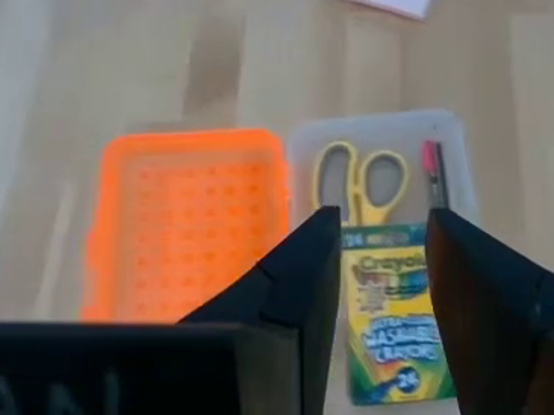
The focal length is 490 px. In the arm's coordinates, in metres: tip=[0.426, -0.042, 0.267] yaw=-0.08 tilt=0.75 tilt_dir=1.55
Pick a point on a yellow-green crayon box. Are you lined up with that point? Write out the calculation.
Yellow-green crayon box: pixel (392, 314)
Going straight down, the gripper lands at: (378, 314)
Offset right in the picture ≈ 0.009 m
Offset up in the picture ≈ 0.001 m
Picture right, in the arm's axes = (cos(yaw), sin(yaw)) = (cos(-0.08), sin(-0.08)) = (0.997, -0.080)
Picture up, in the arm's axes = (-sin(yaw), cos(yaw)) = (0.080, 0.997)
Move = offset right × picture right + offset up × picture up = 0.009 × (0.997, -0.080) + 0.001 × (0.080, 0.997) = (0.009, 0.000) m
Target = tip + move = (0.426, -0.042) + (0.009, 0.000) = (0.435, -0.042) m
Distance to move = √(0.009² + 0.000²) = 0.009 m
Lined up (within 0.02 m)? 0.009 < 0.02, so yes
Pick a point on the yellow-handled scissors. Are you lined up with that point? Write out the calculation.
Yellow-handled scissors: pixel (361, 185)
Going straight down, the gripper lands at: (378, 314)
Offset right in the picture ≈ -0.010 m
Offset up in the picture ≈ 0.097 m
Picture right, in the arm's axes = (cos(yaw), sin(yaw)) = (cos(-0.08), sin(-0.08)) = (0.997, -0.080)
Picture up, in the arm's axes = (-sin(yaw), cos(yaw)) = (0.080, 0.997)
Move = offset right × picture right + offset up × picture up = -0.010 × (0.997, -0.080) + 0.097 × (0.080, 0.997) = (-0.002, 0.098) m
Target = tip + move = (0.426, -0.042) + (-0.002, 0.098) = (0.424, 0.056) m
Distance to move = √((-0.002)² + 0.098²) = 0.098 m
Lined up (within 0.02 m)? 0.098 ≥ 0.02, so no
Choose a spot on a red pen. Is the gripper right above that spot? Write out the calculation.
Red pen: pixel (432, 174)
Going straight down, the gripper lands at: (378, 314)
Offset right in the picture ≈ 0.045 m
Offset up in the picture ≈ 0.104 m
Picture right, in the arm's axes = (cos(yaw), sin(yaw)) = (cos(-0.08), sin(-0.08)) = (0.997, -0.080)
Picture up, in the arm's axes = (-sin(yaw), cos(yaw)) = (0.080, 0.997)
Move = offset right × picture right + offset up × picture up = 0.045 × (0.997, -0.080) + 0.104 × (0.080, 0.997) = (0.053, 0.100) m
Target = tip + move = (0.426, -0.042) + (0.053, 0.100) = (0.479, 0.058) m
Distance to move = √(0.053² + 0.100²) = 0.113 m
Lined up (within 0.02 m)? 0.113 ≥ 0.02, so no
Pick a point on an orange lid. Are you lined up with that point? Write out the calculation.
Orange lid: pixel (180, 218)
Going straight down, the gripper lands at: (378, 314)
Offset right in the picture ≈ -0.149 m
Offset up in the picture ≈ 0.073 m
Picture right, in the arm's axes = (cos(yaw), sin(yaw)) = (cos(-0.08), sin(-0.08)) = (0.997, -0.080)
Picture up, in the arm's axes = (-sin(yaw), cos(yaw)) = (0.080, 0.997)
Move = offset right × picture right + offset up × picture up = -0.149 × (0.997, -0.080) + 0.073 × (0.080, 0.997) = (-0.143, 0.085) m
Target = tip + move = (0.426, -0.042) + (-0.143, 0.085) = (0.283, 0.043) m
Distance to move = √((-0.143)² + 0.085²) = 0.166 m
Lined up (within 0.02 m)? 0.166 ≥ 0.02, so no
